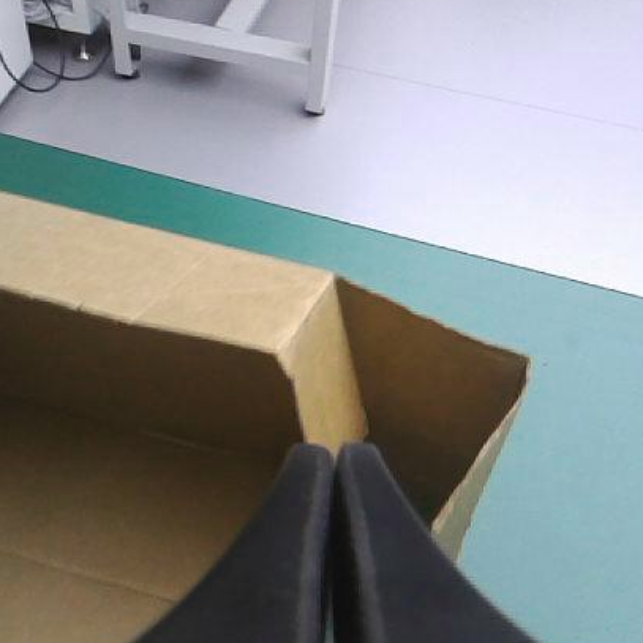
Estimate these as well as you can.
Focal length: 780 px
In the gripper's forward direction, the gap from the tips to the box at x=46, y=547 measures 11in.
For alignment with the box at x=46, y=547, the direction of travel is left.
